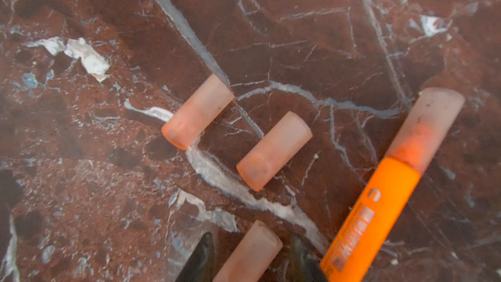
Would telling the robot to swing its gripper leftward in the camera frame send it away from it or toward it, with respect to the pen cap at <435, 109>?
away from it
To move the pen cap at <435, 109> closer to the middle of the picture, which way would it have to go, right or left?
left
